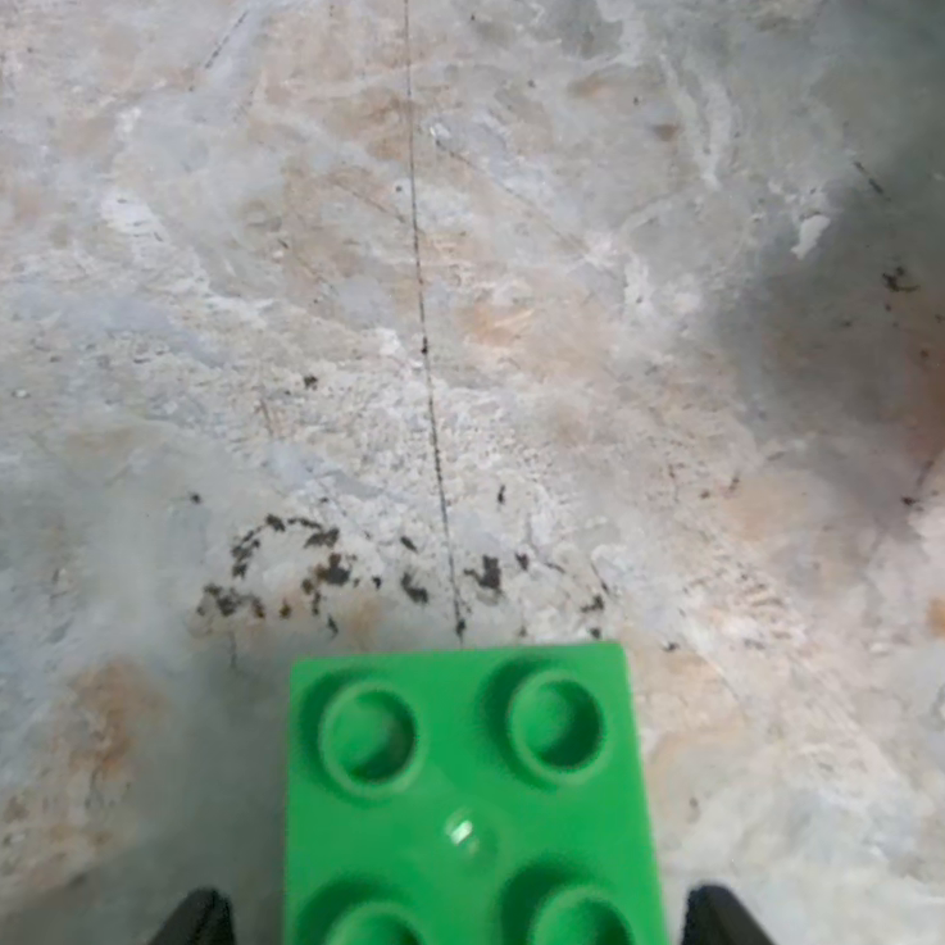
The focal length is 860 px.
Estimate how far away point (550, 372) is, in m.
0.14
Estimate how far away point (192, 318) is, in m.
0.14
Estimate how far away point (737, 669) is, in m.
0.12
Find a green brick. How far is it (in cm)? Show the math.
Position in the image: (478, 941)
Edges: (286, 881), (654, 858)
Size in pixels = sqrt((654 - 286)^2 + (881 - 858)^2) = 369 px
True size ≈ 3.2 cm
Depth = focal length * true size / size in pixels = 860 * 3.2 / 369 = 7.5 cm
